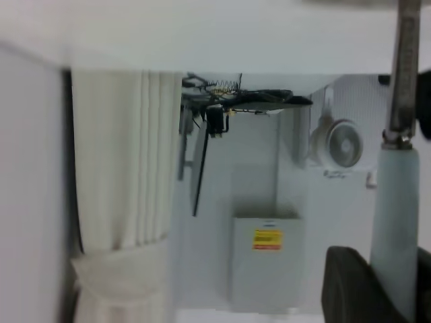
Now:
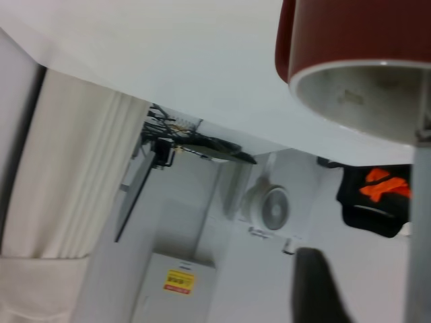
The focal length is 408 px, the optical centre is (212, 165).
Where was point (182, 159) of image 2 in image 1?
[237, 121]
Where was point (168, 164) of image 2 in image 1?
[224, 130]
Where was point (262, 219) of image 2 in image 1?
[333, 159]
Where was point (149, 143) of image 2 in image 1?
[200, 115]
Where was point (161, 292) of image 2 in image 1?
[251, 253]
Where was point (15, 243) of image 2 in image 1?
[93, 240]
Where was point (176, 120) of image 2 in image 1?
[216, 83]
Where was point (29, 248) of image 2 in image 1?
[108, 242]
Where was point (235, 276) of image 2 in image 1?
[321, 221]
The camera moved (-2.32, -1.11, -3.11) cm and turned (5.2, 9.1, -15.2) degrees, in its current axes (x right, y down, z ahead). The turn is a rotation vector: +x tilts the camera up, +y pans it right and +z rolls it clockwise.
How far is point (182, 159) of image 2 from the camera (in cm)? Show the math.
Match in image 1: (237, 121)
Lens distortion: small
Corrected for the turn = (237, 121) rotated by (-5.2, -9.1, 15.2) degrees = (179, 157)
Disparity in x = 179 - 182 = -3 px, too small to triangulate
Depth ≈ 342.6 cm
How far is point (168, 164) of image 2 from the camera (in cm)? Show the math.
Match in image 1: (224, 130)
Lens distortion: small
Corrected for the turn = (224, 130) rotated by (-5.2, -9.1, 15.2) degrees = (164, 162)
Disparity in x = 164 - 168 = -4 px, too small to triangulate
Depth ≈ 270.5 cm
